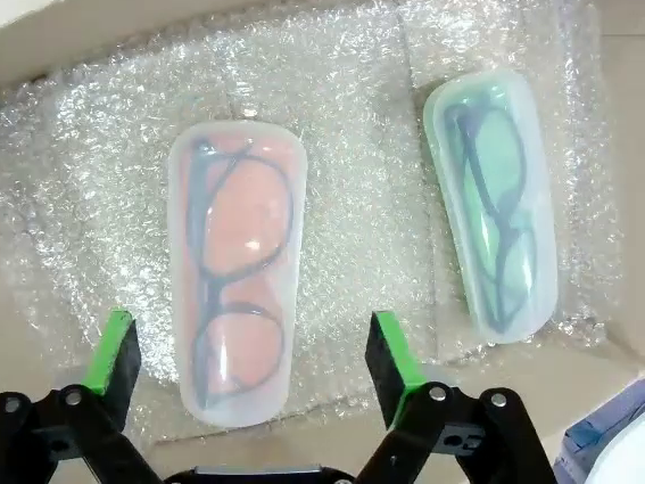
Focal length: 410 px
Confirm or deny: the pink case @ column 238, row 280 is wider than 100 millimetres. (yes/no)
no
